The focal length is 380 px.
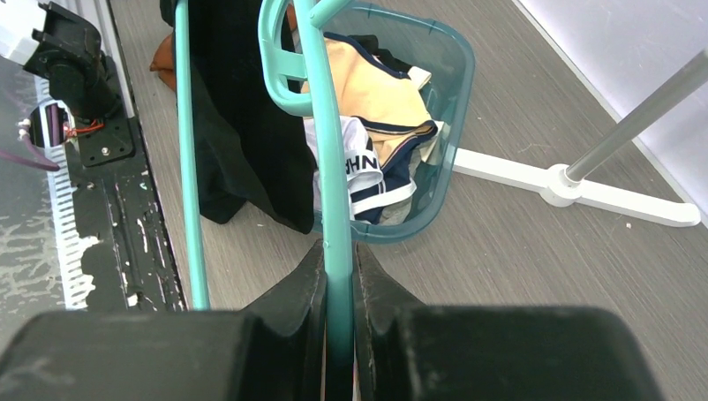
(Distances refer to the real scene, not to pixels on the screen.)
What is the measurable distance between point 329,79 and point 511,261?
0.469m

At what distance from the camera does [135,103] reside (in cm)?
58.1

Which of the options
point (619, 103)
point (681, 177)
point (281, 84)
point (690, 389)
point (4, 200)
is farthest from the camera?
point (619, 103)

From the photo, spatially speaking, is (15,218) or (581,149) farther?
(581,149)

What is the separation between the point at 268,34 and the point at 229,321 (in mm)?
124

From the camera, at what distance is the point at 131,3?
2.196 feet

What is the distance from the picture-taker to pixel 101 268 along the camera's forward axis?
0.466 m

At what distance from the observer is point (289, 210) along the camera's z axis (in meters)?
0.382

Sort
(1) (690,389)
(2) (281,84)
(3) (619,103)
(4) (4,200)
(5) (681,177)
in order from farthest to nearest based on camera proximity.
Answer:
(3) (619,103), (5) (681,177), (4) (4,200), (1) (690,389), (2) (281,84)

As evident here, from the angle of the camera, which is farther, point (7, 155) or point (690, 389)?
point (7, 155)

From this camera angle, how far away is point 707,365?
1.549 feet

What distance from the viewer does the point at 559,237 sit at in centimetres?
53.2

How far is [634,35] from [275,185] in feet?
1.975

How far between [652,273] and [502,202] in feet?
0.711

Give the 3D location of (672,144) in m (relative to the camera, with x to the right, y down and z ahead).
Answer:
(0.489, -0.086, 0.589)

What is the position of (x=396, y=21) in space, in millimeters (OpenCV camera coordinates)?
(66, -275, 589)

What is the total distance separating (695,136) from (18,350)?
2.462ft

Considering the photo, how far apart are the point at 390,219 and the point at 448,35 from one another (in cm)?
29.5

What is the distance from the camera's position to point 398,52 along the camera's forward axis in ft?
2.052

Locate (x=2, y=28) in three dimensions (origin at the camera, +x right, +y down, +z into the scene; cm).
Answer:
(-37.8, -18.5, 40.2)

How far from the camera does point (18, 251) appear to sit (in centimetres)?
46.7

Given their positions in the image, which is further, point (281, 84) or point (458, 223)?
point (458, 223)

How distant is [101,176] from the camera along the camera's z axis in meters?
0.520
